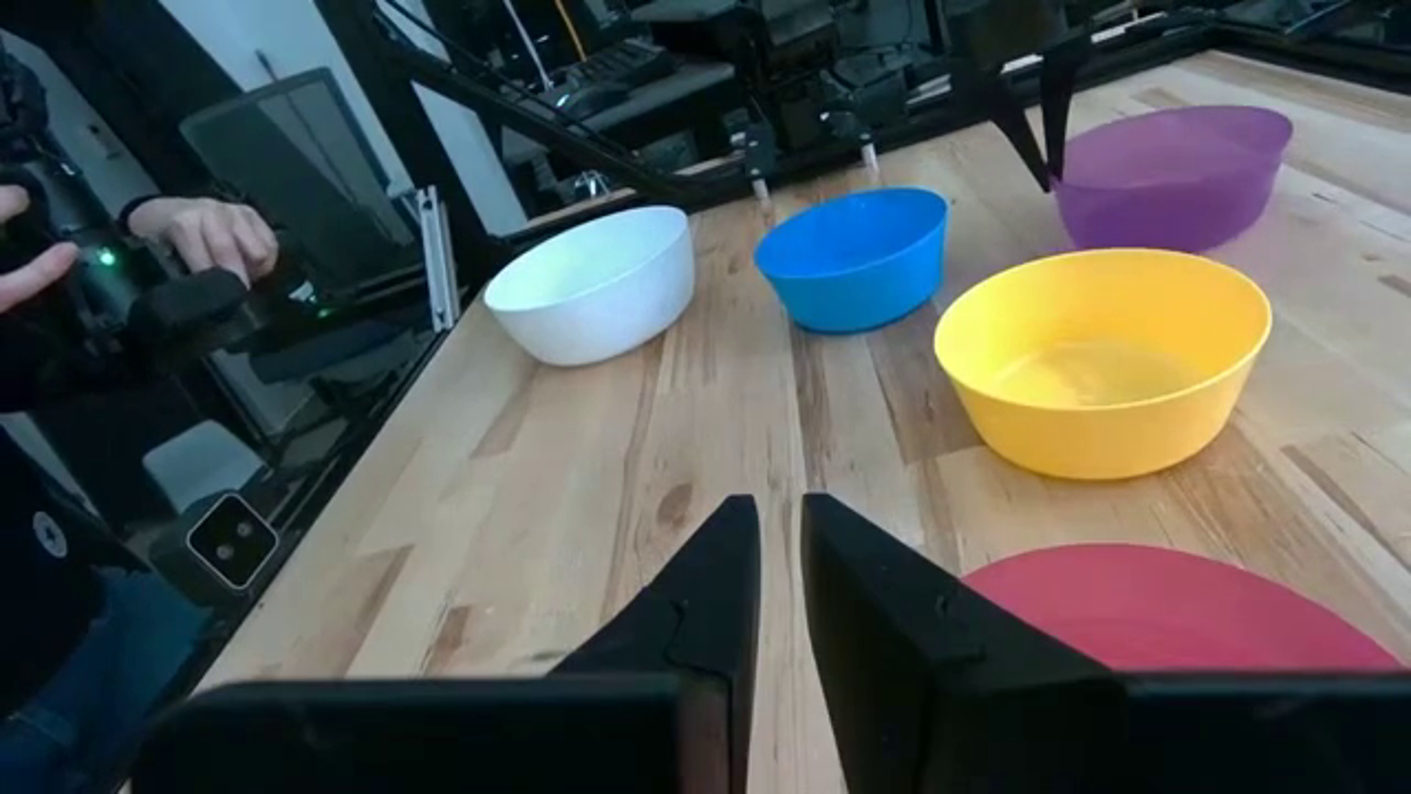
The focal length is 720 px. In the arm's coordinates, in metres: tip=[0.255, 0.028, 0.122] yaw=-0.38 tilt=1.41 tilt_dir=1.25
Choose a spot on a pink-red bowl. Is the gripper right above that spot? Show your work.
Pink-red bowl: pixel (1167, 618)
Spot straight below the gripper: below the picture
Gap right in the picture ~ 0.077 m
Gap up in the picture ~ 0.052 m
Picture right, in the arm's axes = (cos(yaw), sin(yaw)) = (cos(-0.38), sin(-0.38)) = (0.929, -0.371)
Picture up, in the arm's axes = (-sin(yaw), cos(yaw)) = (0.371, 0.929)
Move = gap right * picture right + gap up * picture up = 0.077 * (0.929, -0.371) + 0.052 * (0.371, 0.929) = (0.091, 0.020) m
New position = tip + move = (0.255, 0.028) + (0.091, 0.020) = (0.346, 0.048) m
Length of the move = sqrt(0.091**2 + 0.020**2) = 0.093 m
Lined up (within 0.02 m)? 0.093 >= 0.02, so no
